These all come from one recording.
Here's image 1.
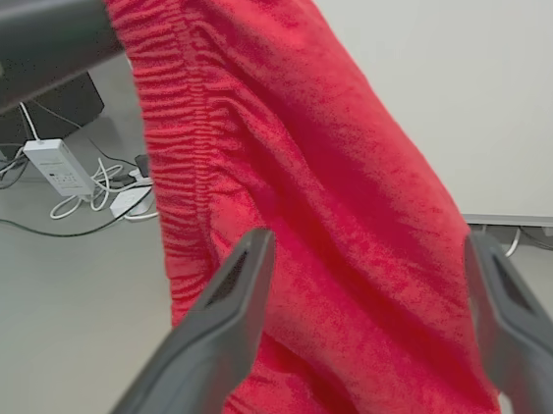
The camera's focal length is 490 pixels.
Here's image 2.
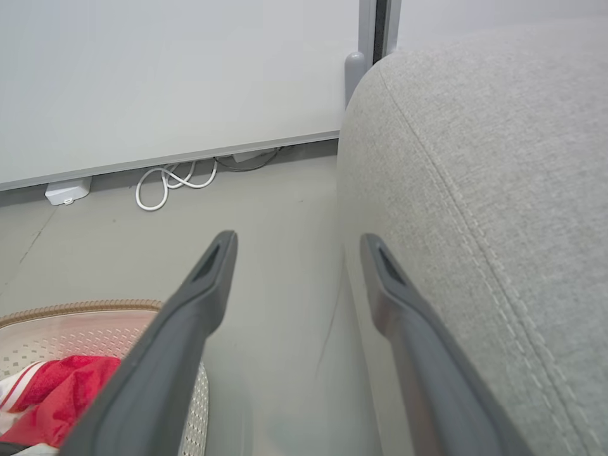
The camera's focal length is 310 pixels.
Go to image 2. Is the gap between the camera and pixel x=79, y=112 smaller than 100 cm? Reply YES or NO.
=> YES
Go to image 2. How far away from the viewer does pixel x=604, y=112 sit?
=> 16.5 cm or so.
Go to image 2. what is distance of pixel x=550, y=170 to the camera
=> 15.0 cm.
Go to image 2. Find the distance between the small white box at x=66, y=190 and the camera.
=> About 71.7 cm from the camera.
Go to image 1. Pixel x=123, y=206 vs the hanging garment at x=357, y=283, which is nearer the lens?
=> The hanging garment at x=357, y=283, by the look of it.
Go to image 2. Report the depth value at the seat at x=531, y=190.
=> About 14.7 cm.
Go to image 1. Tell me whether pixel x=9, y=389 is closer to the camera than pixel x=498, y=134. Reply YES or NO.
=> NO
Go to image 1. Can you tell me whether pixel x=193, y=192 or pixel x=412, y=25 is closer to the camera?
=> Pixel x=193, y=192 is nearer.
